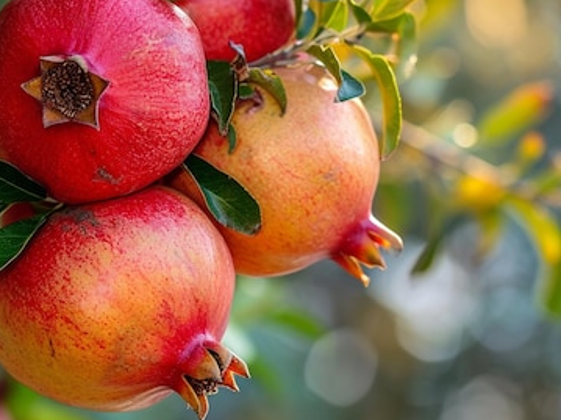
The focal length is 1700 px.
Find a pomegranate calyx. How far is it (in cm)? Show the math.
Position in the image: (67, 91)
Edges: (41, 72), (97, 113)
Size in pixels = √((97 − 41)² + (113 − 72)²) = 69 px
Actual size ≈ 2.5 cm
Distance from the camera = focal length × actual size / size in pixels = 1700 × 2.5 / 69 = 61.6 cm
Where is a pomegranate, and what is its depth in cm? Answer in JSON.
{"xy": [92, 86], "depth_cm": 62.1}
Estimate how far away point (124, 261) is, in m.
0.629
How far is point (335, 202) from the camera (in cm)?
66.6
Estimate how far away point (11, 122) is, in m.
0.629
